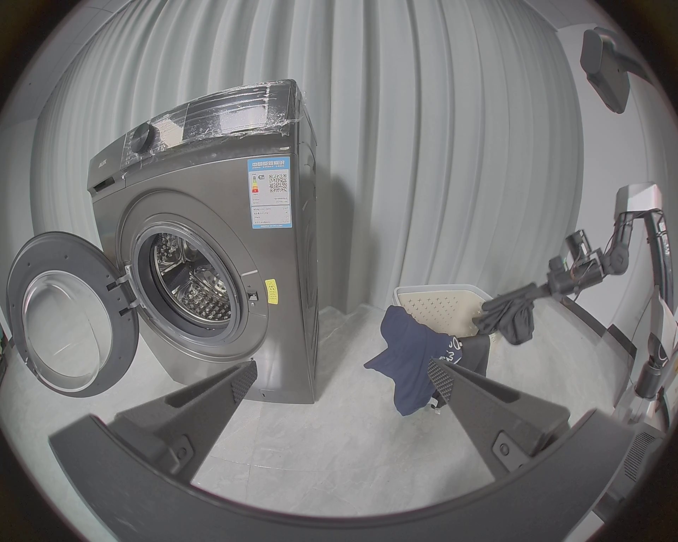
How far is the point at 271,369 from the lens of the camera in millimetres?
446

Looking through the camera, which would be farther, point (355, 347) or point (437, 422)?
point (355, 347)

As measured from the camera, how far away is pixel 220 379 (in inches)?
2.77

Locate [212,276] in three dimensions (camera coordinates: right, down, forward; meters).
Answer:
(-0.497, 0.024, 0.636)

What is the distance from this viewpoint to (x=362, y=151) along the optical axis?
684 millimetres

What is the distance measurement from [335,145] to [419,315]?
0.816m

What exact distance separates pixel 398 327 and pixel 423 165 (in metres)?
0.764

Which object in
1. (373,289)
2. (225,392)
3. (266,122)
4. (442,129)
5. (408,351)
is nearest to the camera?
(225,392)

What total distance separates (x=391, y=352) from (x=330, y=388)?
0.342 metres

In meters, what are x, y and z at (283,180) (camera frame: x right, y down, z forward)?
(-0.085, -0.137, 0.256)

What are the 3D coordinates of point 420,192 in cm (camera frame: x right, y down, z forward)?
(40.6, -38.9, 82.1)

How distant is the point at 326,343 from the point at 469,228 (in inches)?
38.72

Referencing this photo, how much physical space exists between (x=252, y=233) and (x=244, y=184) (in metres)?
0.081

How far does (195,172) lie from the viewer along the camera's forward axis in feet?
0.772

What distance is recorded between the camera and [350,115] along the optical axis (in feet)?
2.046

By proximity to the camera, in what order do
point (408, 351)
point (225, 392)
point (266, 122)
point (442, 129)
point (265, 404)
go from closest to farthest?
1. point (225, 392)
2. point (266, 122)
3. point (408, 351)
4. point (265, 404)
5. point (442, 129)

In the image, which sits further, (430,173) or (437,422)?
(430,173)

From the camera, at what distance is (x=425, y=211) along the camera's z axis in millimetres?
841

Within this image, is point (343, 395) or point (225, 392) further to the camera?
point (343, 395)

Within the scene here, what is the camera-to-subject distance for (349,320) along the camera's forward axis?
999mm

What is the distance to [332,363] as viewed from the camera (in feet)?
2.421

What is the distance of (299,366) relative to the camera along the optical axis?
441 mm

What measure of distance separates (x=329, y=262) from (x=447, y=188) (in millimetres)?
721
